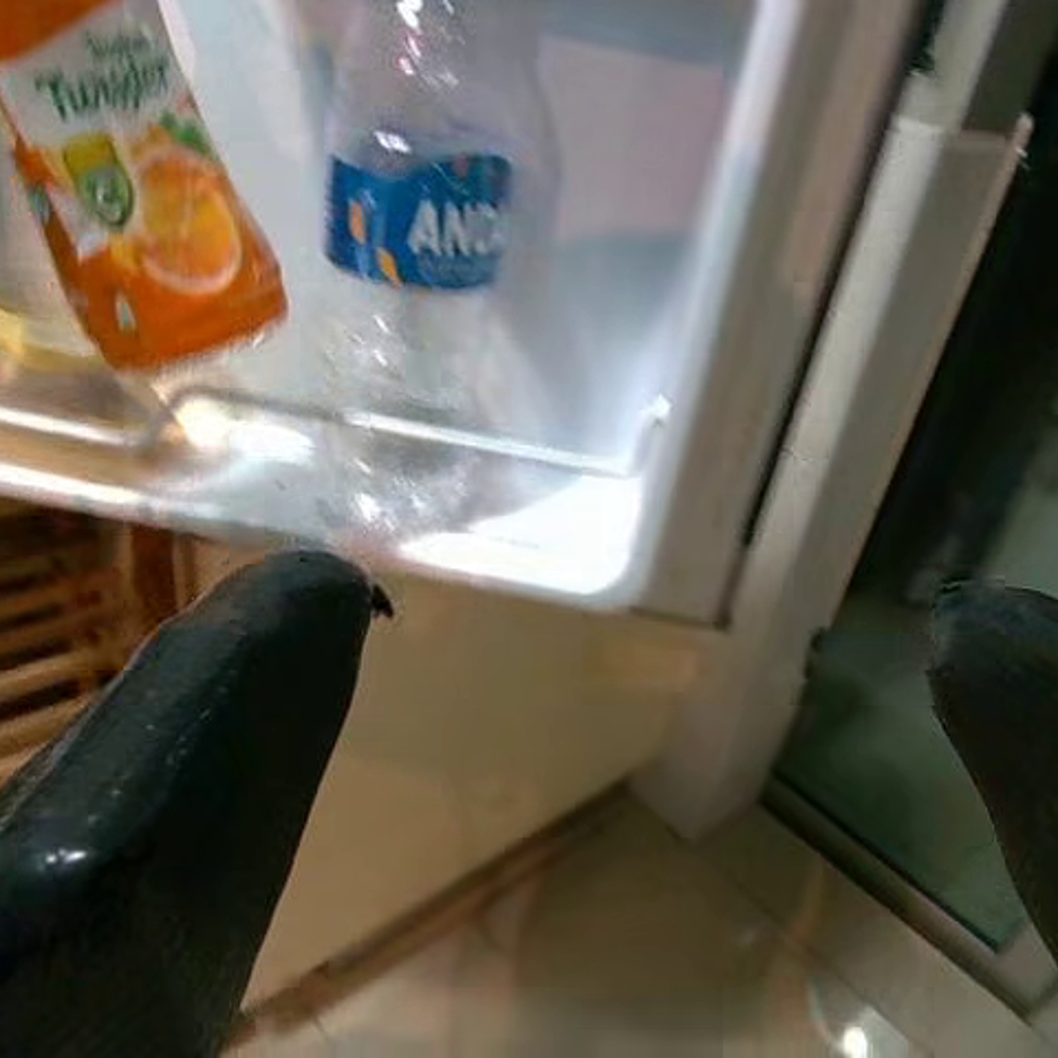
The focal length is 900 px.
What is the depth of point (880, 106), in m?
0.242
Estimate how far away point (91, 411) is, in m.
0.321
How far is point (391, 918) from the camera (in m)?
0.812
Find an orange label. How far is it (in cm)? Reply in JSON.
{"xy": [139, 195], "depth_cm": 24.4}
